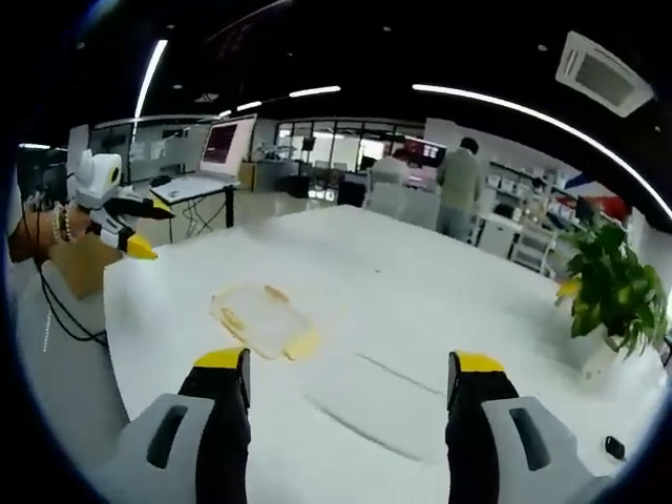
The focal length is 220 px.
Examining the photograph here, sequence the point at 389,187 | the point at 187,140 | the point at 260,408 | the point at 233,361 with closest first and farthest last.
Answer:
the point at 233,361 < the point at 260,408 < the point at 389,187 < the point at 187,140

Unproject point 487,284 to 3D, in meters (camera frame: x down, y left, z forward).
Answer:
(0.090, -0.448, 0.591)

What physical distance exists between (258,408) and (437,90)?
4533 mm

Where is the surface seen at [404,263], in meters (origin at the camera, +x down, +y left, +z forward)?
(0.022, -0.175, 0.635)

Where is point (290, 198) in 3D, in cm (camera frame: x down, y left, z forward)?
(-122.9, 118.6, 464.3)

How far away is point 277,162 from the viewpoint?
4.771m

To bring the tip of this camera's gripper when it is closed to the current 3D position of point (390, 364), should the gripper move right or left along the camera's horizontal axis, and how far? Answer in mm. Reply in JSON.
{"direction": "right", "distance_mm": 55}

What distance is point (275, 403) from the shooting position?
0.211 meters

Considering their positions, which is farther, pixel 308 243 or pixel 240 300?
pixel 308 243

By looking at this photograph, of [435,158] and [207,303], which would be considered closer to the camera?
[207,303]

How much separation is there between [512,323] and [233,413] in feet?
1.899

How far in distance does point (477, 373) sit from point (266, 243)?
0.620 metres

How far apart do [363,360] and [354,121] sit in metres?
6.240

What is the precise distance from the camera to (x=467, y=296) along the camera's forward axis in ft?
1.657

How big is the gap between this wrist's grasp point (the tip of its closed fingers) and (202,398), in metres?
0.096

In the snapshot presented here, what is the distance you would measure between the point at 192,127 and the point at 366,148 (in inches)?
190.73

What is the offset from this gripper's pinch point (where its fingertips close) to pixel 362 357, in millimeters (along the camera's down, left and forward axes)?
(96, -15, 177)

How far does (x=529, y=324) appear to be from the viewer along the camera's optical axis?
40.4 centimetres

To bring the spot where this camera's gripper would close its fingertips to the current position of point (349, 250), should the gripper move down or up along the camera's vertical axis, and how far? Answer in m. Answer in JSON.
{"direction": "up", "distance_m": 0.070}

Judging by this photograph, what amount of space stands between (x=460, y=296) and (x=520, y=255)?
2.653 m

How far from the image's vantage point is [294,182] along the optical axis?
4941 millimetres

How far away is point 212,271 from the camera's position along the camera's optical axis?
17.19 inches

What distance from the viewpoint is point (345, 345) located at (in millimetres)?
321

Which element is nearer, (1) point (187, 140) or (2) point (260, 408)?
(2) point (260, 408)

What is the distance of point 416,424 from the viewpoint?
0.670 ft

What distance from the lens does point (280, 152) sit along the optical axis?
203.01 inches

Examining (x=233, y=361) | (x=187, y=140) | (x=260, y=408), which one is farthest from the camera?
(x=187, y=140)
